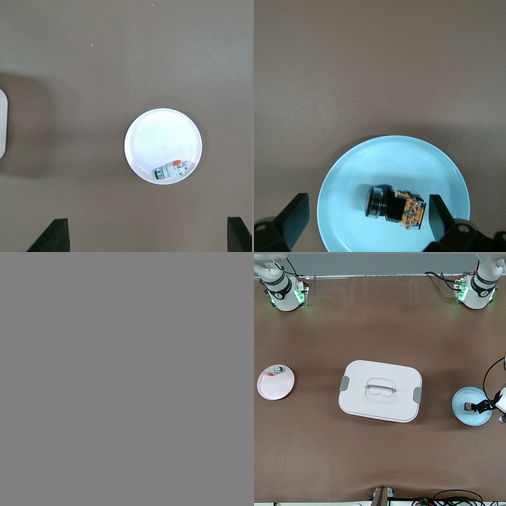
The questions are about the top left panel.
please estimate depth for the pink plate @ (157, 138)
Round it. 65 centimetres
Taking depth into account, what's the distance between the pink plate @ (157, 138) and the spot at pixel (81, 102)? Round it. 20 centimetres
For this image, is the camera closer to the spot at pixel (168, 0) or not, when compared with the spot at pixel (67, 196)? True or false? true
